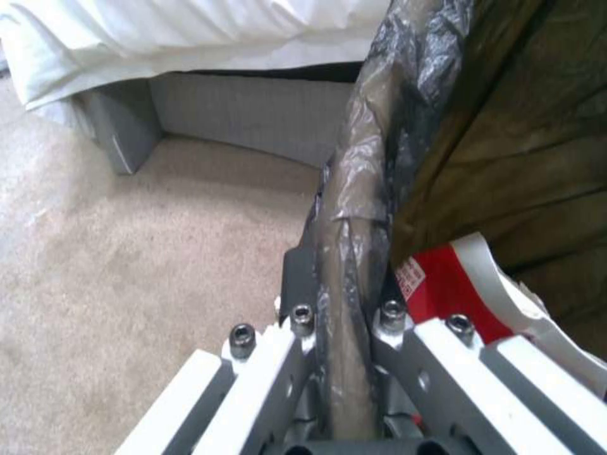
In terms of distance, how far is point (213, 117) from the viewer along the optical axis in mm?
761

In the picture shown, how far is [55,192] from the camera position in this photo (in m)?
0.749

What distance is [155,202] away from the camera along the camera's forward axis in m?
0.694

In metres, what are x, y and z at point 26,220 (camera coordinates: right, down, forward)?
(-0.636, -0.018, 0.700)

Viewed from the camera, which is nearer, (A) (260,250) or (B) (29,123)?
(A) (260,250)

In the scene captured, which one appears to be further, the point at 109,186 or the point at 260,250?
the point at 109,186

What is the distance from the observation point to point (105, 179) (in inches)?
29.98

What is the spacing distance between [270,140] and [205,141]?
0.198 m

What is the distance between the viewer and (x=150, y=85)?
77.0 cm

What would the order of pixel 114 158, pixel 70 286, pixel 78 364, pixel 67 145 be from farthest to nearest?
pixel 67 145 > pixel 114 158 > pixel 70 286 > pixel 78 364

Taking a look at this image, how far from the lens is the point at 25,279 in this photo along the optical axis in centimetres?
60.0

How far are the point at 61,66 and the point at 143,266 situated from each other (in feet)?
1.019

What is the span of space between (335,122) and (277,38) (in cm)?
19.9

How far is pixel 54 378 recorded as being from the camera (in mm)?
479

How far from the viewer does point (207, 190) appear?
703 millimetres

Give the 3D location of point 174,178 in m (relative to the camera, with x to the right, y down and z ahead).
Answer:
(-0.309, -0.093, 0.737)

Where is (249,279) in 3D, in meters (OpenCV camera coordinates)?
(-0.096, 0.066, 0.551)

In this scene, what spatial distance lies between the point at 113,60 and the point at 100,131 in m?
0.182

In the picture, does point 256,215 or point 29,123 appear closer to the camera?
point 256,215

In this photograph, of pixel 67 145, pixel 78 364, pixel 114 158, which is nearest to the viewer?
pixel 78 364

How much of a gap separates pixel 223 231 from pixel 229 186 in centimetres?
10.9

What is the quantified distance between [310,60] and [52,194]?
2.287 feet

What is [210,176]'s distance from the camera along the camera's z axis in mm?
730
